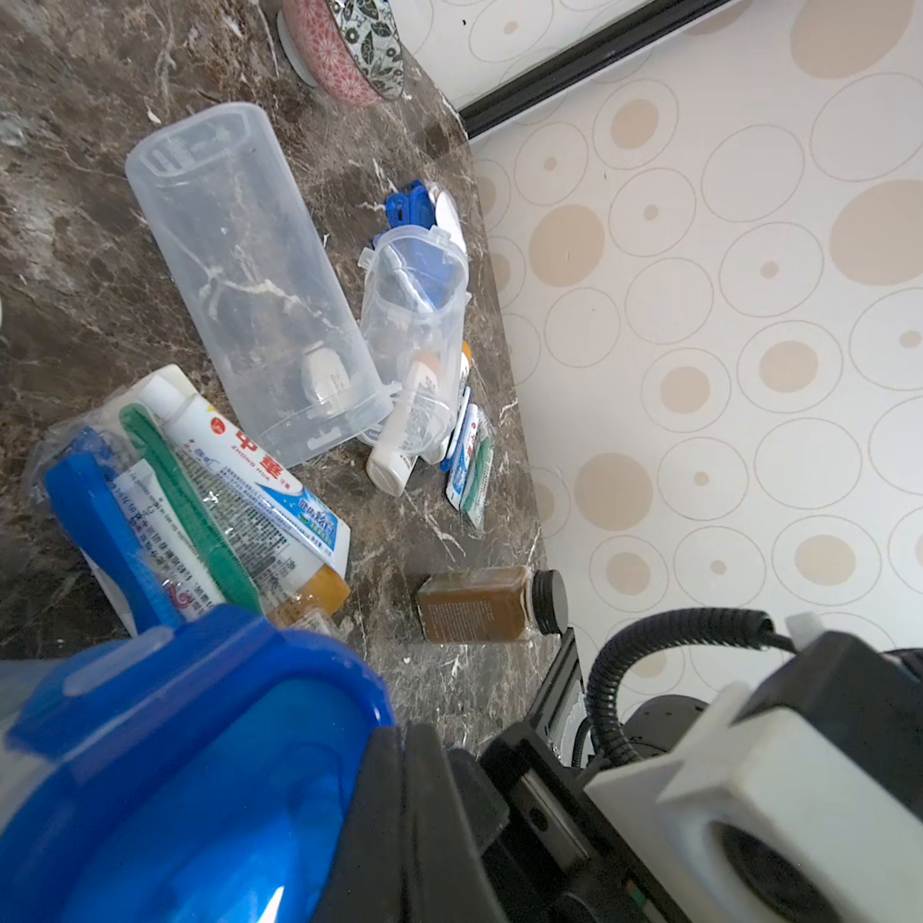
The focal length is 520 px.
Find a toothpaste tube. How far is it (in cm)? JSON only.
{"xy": [202, 434], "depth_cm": 19.0}
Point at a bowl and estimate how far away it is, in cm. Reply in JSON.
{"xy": [341, 40], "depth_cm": 33.2}
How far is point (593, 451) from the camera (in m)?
0.750
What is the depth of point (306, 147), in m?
0.377
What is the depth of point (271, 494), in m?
0.206
